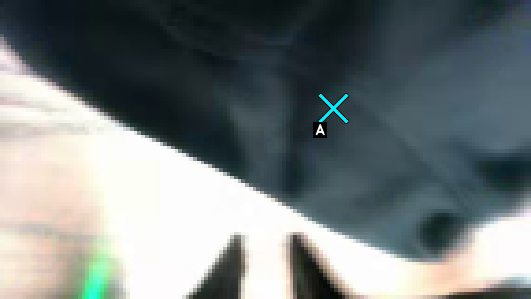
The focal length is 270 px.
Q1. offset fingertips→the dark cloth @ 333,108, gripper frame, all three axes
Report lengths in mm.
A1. The dark cloth @ 333,108 is 24 millimetres to the right, 44 millimetres up and 20 millimetres forward.

